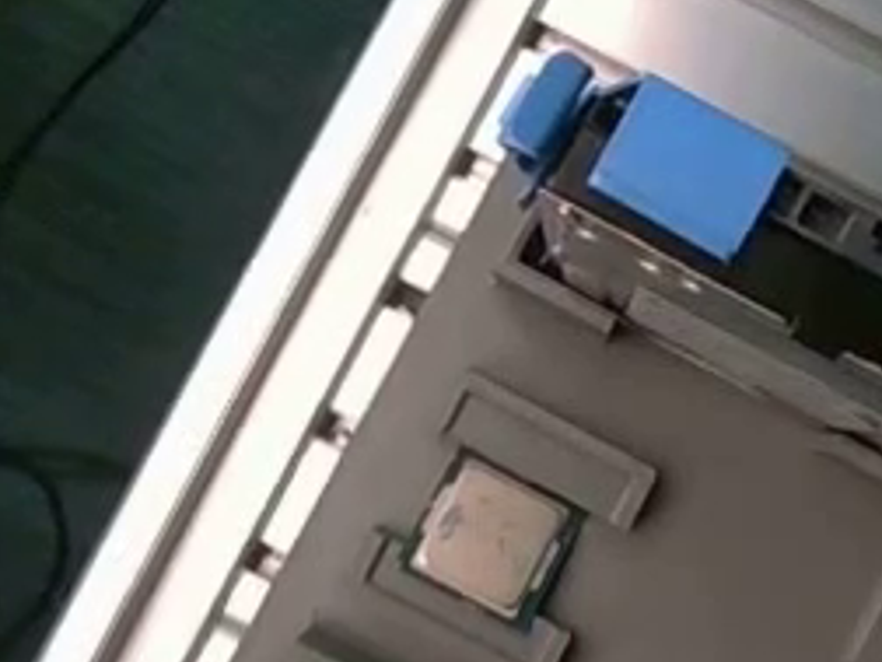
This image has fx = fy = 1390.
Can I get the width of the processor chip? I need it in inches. About 1.4 inches across.
